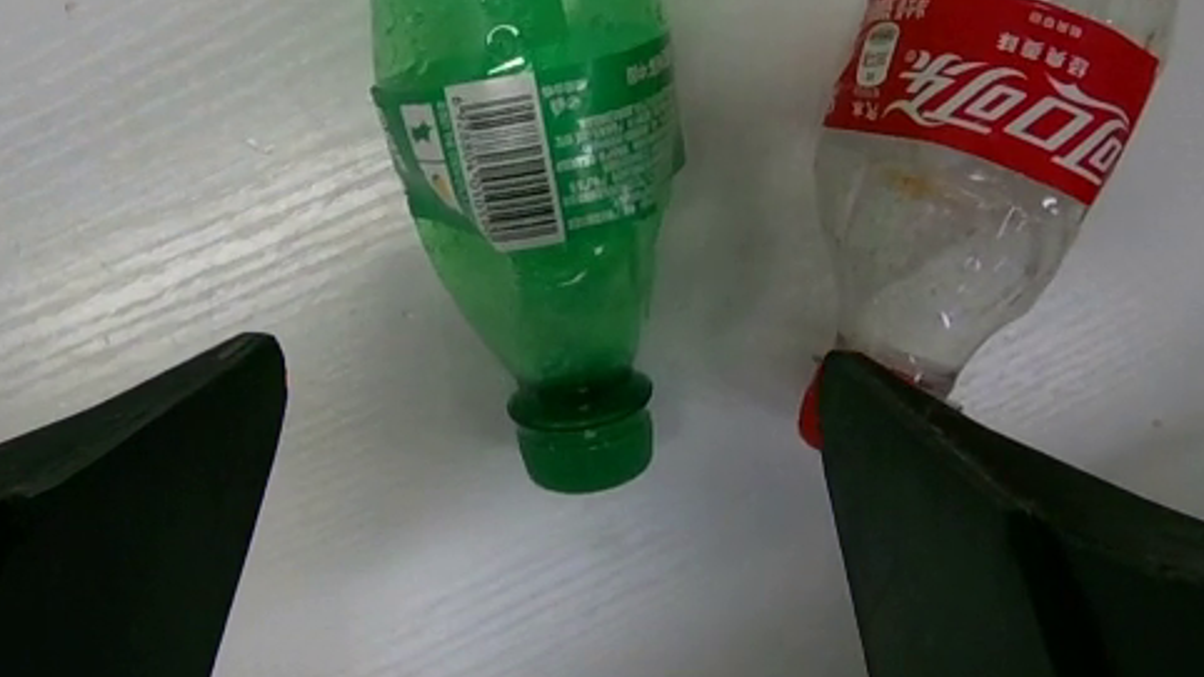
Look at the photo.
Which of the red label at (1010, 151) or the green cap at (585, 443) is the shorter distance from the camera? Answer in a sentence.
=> Comparing the red label at (1010, 151) with the green cap at (585, 443), the nearer to the camera is the red label.
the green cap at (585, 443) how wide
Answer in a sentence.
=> Edge to edge, the green cap at (585, 443) spans 2.9 cm.
